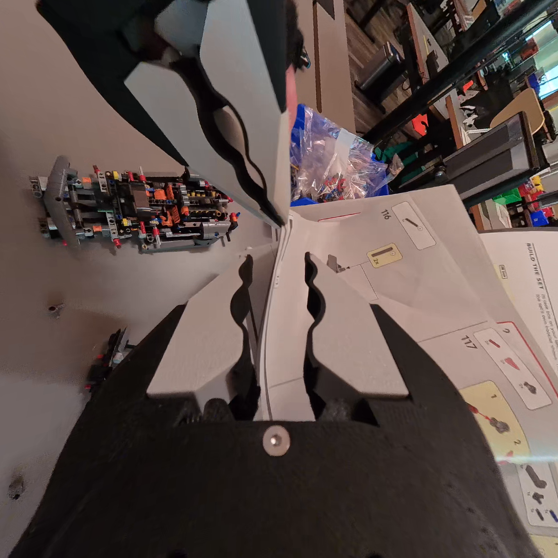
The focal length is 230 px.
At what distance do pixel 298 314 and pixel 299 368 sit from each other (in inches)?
1.79

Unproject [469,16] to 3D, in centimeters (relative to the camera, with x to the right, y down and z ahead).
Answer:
(331.8, -458.5, 408.4)

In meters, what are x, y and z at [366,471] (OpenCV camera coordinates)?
(0.017, 0.037, 0.045)

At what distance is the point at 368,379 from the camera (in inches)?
2.60

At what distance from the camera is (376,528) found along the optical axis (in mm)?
39

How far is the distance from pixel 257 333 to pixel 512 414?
295mm

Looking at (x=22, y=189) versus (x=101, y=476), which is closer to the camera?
(x=101, y=476)

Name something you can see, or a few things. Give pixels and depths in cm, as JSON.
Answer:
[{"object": "printed sheet", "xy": [528, 286], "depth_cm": 21.0}, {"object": "lifted page", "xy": [284, 317], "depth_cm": 20.5}, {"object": "small subassembly", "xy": [111, 353], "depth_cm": 27.3}, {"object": "table", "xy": [145, 296], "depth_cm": 32.6}]

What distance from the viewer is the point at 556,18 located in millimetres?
1273

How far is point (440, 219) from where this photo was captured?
22.1cm

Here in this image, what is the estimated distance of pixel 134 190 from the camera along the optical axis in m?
0.309

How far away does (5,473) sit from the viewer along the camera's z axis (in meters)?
0.226

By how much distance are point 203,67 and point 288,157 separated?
0.052 meters

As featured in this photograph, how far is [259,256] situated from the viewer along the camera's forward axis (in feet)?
1.034

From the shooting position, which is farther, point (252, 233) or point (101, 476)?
point (252, 233)

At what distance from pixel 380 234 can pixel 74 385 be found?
373mm

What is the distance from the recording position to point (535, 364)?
0.167 meters

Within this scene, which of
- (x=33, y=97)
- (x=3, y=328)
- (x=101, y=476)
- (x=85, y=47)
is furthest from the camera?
(x=33, y=97)
